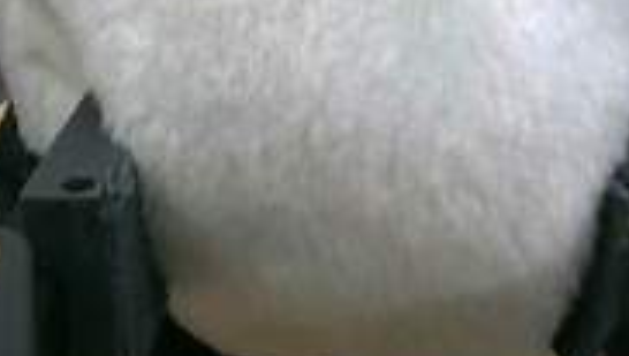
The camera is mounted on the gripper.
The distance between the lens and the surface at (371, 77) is eight centimetres.
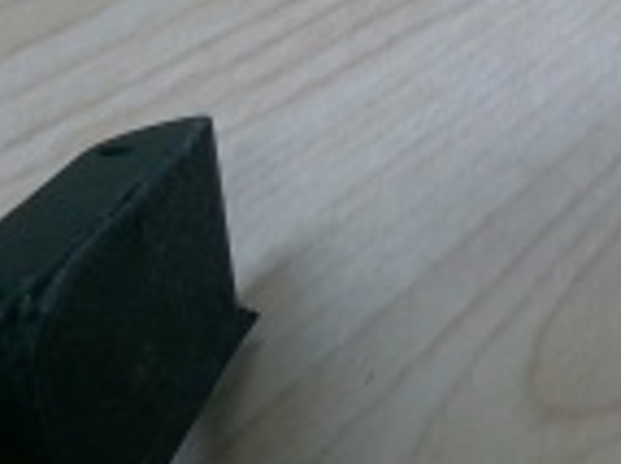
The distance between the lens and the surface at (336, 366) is ten centimetres.
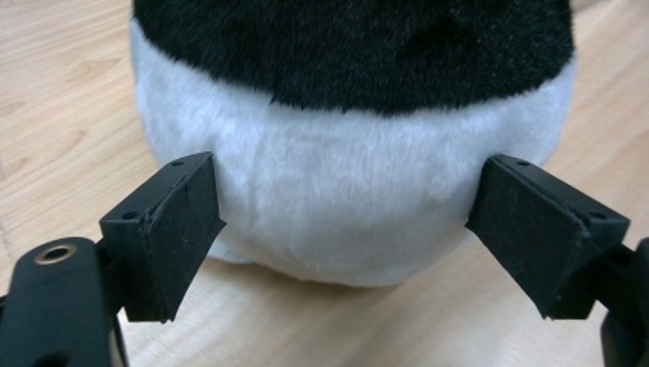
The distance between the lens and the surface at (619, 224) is seven centimetres.
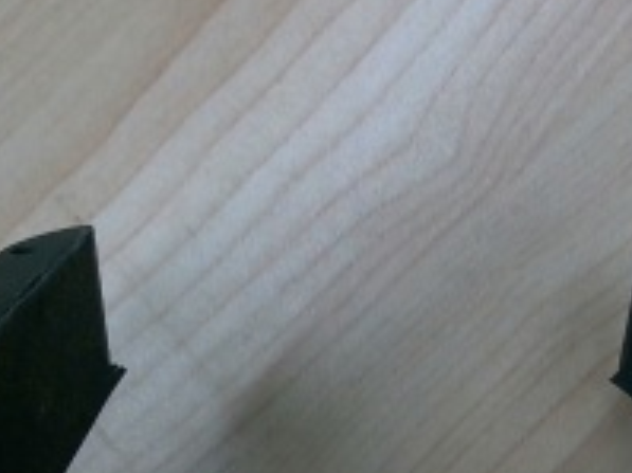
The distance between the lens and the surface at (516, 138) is twelve centimetres.
